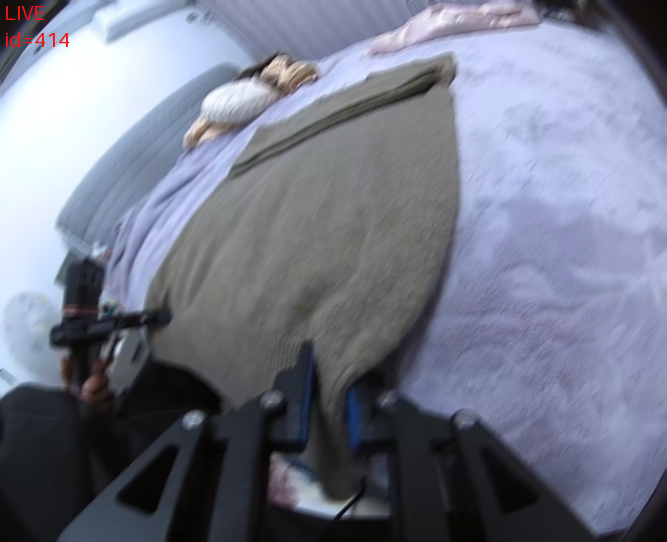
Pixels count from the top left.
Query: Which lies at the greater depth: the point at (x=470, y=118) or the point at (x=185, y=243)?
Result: the point at (x=185, y=243)
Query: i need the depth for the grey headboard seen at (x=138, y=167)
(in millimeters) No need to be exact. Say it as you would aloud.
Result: nine hundred seventy-three millimetres
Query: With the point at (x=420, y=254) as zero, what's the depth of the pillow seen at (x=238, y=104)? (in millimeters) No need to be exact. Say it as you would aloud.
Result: six hundred sixty-seven millimetres
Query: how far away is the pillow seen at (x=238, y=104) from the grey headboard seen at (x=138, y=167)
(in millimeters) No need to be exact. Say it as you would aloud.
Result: six hundred ninety millimetres
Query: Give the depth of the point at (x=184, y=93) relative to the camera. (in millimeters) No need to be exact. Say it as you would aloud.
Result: one thousand one hundred seven millimetres
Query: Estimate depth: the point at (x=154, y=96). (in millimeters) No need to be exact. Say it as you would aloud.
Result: one thousand thirty-two millimetres
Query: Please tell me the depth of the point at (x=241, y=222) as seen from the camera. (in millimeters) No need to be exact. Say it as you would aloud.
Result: two hundred forty millimetres
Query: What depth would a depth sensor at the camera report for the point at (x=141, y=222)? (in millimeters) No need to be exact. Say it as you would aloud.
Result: seven hundred two millimetres
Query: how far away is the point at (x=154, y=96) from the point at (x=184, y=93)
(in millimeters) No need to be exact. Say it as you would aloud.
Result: two hundred twenty-three millimetres
